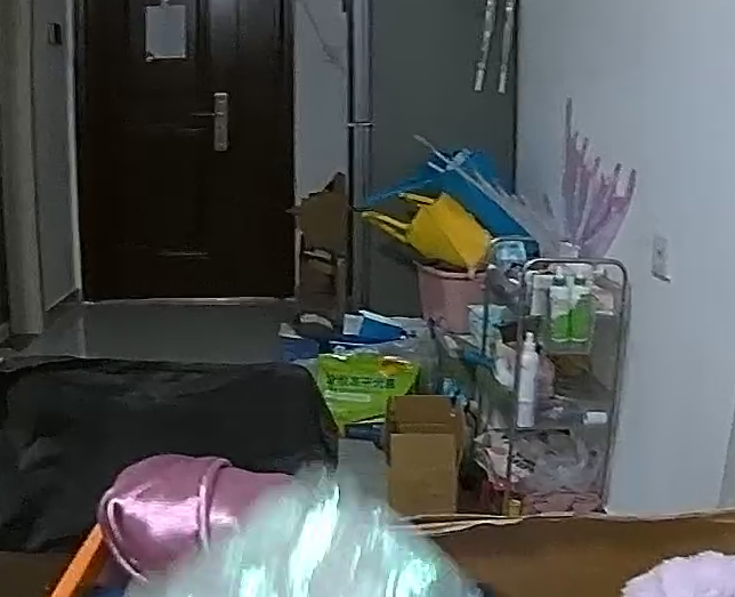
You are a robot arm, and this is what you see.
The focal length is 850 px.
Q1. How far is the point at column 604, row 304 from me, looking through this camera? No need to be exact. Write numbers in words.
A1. Six feet.

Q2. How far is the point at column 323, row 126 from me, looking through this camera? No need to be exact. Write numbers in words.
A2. Fifteen feet.

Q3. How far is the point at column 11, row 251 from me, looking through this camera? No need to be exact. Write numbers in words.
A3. Twelve feet.

